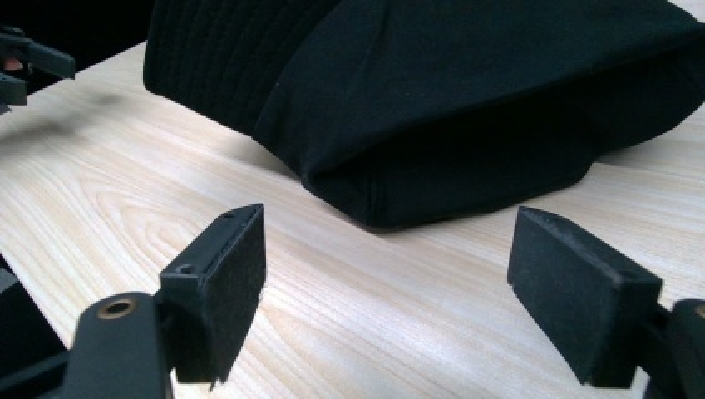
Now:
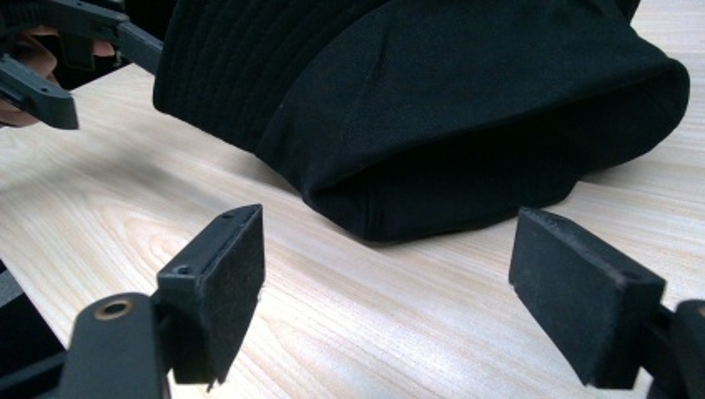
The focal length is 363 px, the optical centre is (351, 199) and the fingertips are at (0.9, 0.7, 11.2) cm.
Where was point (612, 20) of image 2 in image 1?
out of view
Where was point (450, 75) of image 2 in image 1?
[458, 46]
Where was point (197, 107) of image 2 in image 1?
[189, 87]
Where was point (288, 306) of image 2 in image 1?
[288, 296]
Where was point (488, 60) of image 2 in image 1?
[499, 29]
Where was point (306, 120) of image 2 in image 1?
[304, 99]
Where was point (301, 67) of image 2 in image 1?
[297, 42]
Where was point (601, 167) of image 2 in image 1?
[618, 146]
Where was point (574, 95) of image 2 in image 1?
[595, 66]
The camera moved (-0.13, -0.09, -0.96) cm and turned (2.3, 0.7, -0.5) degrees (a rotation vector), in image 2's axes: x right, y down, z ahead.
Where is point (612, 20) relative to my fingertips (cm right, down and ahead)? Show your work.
In image 1: out of view, so can't triangulate
Depth by eye ≈ 14.9 cm
Right of the camera = (x - centre x) * depth / focal length = (612 - 351) * 14.9 / 363 = 10.7 cm
Down from the camera = (y - centre y) * depth / focal length = (20 - 199) * 14.9 / 363 = -7.3 cm
From the fingertips = (right, down, depth) - fingertips = (10.7, -7.3, 14.9) - (0.9, 0.7, 11.2) = (9.8, -8.0, 3.7) cm
Between the fingers? no
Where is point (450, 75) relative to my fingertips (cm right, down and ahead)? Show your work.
In image 1: (458, 46)
Lens distortion: small
Corrected for the turn = (458, 46) rotated by (-2.3, -0.7, 0.5) degrees = (453, 64)
Parallax in y = 64 - 75 = -11 px
Pixels from centre = 64 - 199 = -135 px
Depth = (focal length * move down - pixels from centre * move ahead) / parallax = (363 * (-0.09) - (-135) * (-0.96)) / (-11) = (-32.67 - 129.6) / (-11) = -162.27 / (-11) = 14.8 cm
Right of the camera = (x - centre x) * depth / focal length = (450 - 351) * 14.8 / 363 = 4.0 cm
Down from the camera = (y - centre y) * depth / focal length = (75 - 199) * 14.8 / 363 = -5.1 cm
From the fingertips = (right, down, depth) - fingertips = (4.0, -5.1, 14.8) - (0.9, 0.7, 11.2) = (3.1, -5.8, 3.6) cm
Between the fingers? no
